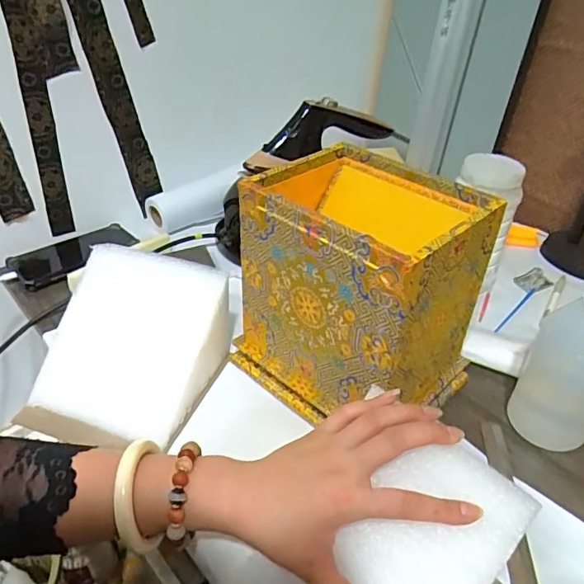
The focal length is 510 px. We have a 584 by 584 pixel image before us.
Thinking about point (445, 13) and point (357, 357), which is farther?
point (445, 13)

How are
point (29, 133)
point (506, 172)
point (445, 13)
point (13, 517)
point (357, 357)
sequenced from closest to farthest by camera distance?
point (13, 517), point (357, 357), point (506, 172), point (29, 133), point (445, 13)

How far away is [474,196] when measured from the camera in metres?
0.44

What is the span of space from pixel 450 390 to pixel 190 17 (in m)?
0.57

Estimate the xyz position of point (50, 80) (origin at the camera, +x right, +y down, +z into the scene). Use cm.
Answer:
(-31.2, -27.4, 65.6)

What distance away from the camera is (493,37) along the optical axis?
32.52 inches

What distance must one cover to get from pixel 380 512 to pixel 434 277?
0.17 m

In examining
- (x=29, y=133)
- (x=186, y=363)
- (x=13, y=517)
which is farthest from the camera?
(x=29, y=133)

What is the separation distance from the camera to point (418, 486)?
0.35 metres

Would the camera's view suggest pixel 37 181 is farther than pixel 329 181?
Yes

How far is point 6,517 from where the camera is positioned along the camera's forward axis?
0.35 m

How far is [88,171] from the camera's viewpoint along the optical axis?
29.34 inches

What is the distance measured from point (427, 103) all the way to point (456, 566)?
79.8cm

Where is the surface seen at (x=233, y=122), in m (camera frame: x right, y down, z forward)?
(-0.118, -0.344, 1.029)

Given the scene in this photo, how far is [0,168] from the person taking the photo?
2.227 feet

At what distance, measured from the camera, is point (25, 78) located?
2.143 ft

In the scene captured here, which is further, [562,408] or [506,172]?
[506,172]

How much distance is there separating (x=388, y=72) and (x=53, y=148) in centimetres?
60.9

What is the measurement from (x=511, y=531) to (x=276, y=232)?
27.9 cm

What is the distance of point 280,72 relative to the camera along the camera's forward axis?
89.4 cm

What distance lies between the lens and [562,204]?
829 mm

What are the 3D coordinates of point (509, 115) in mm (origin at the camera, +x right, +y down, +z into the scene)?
(362, -294, 846)

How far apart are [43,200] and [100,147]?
0.364 feet
